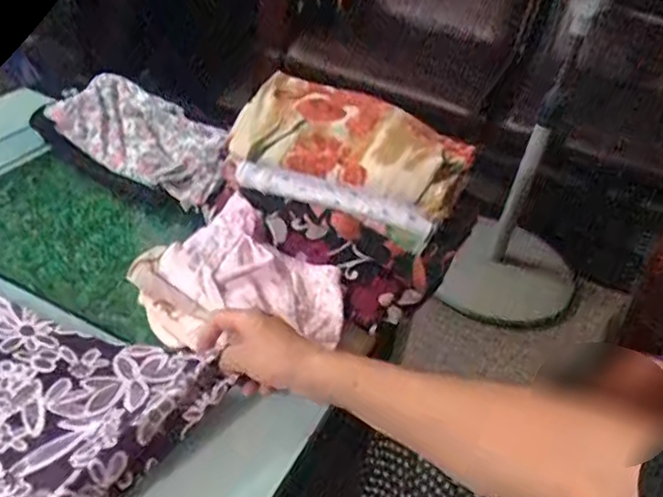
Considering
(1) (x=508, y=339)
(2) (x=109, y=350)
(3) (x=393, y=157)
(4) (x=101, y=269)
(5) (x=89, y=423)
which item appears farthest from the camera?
(1) (x=508, y=339)

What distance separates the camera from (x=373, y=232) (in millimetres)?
659

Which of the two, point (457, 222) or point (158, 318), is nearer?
point (158, 318)

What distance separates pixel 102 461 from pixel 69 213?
44.0 centimetres

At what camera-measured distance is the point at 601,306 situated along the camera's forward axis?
4.214 feet

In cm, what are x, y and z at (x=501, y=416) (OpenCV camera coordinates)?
(11.0, 10.8, 39.5)

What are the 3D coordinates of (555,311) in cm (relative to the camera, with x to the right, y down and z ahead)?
(49.5, 14.0, 135.1)

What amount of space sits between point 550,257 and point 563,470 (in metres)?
1.04

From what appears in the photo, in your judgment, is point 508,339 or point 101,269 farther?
point 508,339

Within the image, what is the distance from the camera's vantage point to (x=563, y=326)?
4.373 ft

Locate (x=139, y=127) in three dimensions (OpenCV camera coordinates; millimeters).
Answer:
(-277, -174, 883)

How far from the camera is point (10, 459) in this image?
19.27 inches

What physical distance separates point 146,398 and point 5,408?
0.418 feet

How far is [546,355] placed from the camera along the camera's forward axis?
1365mm

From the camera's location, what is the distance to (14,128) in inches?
37.18

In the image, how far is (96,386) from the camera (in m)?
0.54

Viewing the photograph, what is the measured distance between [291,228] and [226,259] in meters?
0.09

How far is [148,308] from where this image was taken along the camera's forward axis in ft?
2.09

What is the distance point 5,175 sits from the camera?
0.83 m

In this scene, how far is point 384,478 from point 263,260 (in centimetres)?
25.5

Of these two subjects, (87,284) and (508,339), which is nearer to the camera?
(87,284)

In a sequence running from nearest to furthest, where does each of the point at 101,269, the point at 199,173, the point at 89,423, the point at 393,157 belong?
the point at 89,423 < the point at 393,157 < the point at 101,269 < the point at 199,173

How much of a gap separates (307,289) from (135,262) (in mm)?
187
